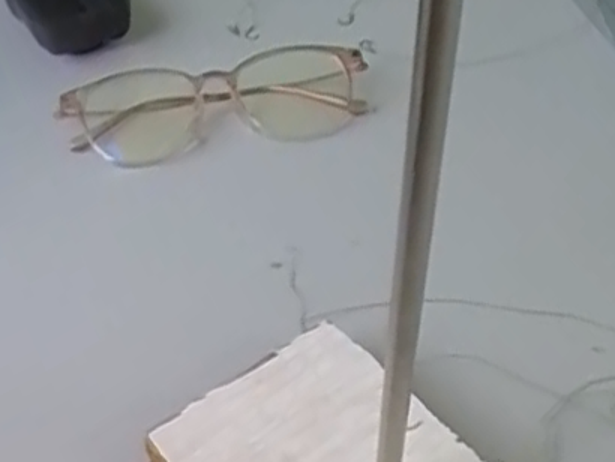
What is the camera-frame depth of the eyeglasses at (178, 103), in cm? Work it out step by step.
Opposite edges: (53, 116), (367, 68)
Actual size across the view ≈ 13.6 cm
Size in pixels = sqrt((367 - 53)^2 + (116 - 68)^2) = 318 px
Focal length ≈ 840 px
Distance = focal length * actual size / size in pixels = 840 * 13.6 / 318 = 35.9 cm
